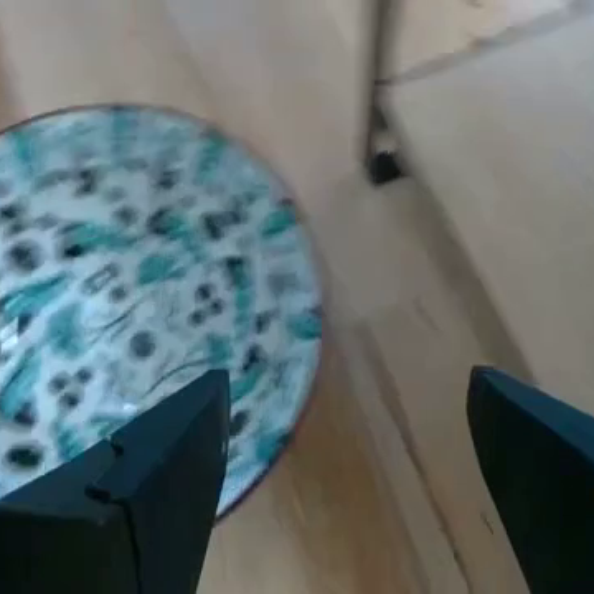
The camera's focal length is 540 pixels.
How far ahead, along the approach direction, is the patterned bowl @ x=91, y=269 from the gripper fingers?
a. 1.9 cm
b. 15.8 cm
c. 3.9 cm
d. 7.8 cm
d
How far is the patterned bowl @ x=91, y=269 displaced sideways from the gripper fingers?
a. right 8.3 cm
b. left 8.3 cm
b
